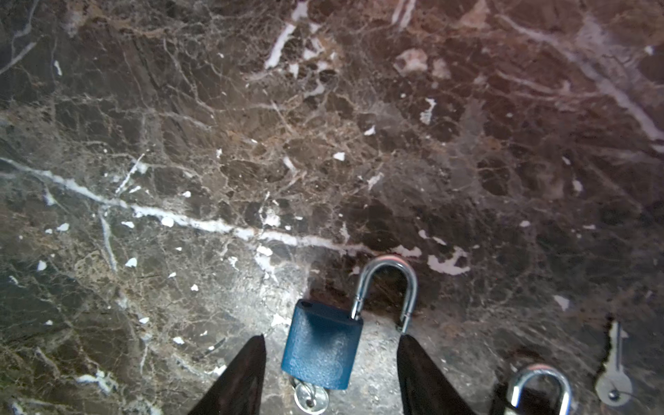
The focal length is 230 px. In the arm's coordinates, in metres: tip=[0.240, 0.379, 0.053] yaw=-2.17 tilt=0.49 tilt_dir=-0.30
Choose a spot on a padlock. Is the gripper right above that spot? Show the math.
Padlock: pixel (322, 347)
Spot straight below the gripper: (334, 320)
Offset right in the image ~ -0.007 m
Offset up in the image ~ -0.013 m
Image right, in the arm's axes = (cos(yaw), sin(yaw)) = (cos(-2.17), sin(-2.17)) = (-0.564, -0.826)
Image up, in the arm's axes = (-sin(yaw), cos(yaw)) = (0.826, -0.564)
Move = offset right * image right + offset up * image up = -0.007 * (-0.564, -0.826) + (-0.013) * (0.826, -0.564) = (-0.007, 0.013) m
Target = tip + move = (0.240, 0.379) + (-0.007, 0.013) = (0.233, 0.392) m
Distance to move = sqrt((-0.007)**2 + 0.013**2) = 0.015 m
Lined up (within 0.02 m)? 0.015 < 0.02, so yes
